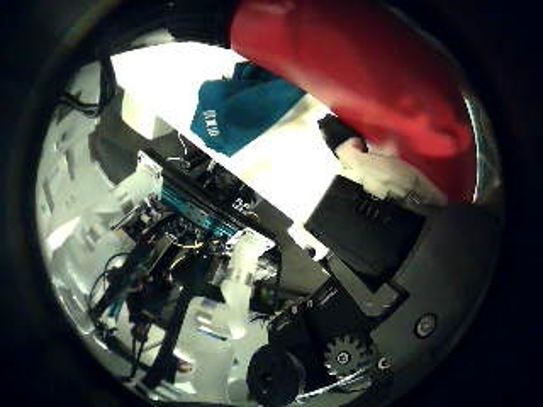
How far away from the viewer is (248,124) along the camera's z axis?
0.230 m

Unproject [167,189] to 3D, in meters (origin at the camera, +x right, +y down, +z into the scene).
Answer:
(-0.357, -0.037, 0.364)

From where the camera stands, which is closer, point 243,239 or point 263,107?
point 263,107

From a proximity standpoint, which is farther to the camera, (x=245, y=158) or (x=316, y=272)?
(x=316, y=272)

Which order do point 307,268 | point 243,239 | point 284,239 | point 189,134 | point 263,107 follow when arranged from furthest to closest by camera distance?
point 307,268
point 284,239
point 243,239
point 189,134
point 263,107

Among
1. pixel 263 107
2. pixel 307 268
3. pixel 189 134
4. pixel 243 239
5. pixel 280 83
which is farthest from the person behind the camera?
pixel 307 268

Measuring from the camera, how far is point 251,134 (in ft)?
0.849

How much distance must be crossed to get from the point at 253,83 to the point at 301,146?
0.596 feet

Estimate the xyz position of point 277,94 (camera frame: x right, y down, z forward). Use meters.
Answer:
(0.011, -0.177, 0.175)

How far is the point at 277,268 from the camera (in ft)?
4.816

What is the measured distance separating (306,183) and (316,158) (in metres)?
0.079

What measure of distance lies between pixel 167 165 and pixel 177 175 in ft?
0.179

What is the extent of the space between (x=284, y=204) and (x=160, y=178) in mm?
423

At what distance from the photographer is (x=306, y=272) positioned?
6.552 ft

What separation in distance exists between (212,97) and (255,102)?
11.1cm

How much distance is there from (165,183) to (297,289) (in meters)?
3.264

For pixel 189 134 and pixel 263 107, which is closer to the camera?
pixel 263 107

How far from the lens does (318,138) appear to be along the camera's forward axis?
0.285 metres

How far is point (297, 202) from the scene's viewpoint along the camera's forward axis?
0.402 metres

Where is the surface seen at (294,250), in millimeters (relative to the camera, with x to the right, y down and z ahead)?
(321, 685, 1647)

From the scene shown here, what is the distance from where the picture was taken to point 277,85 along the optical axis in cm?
15.9

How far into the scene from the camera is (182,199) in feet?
1.268

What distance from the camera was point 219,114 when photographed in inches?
7.84
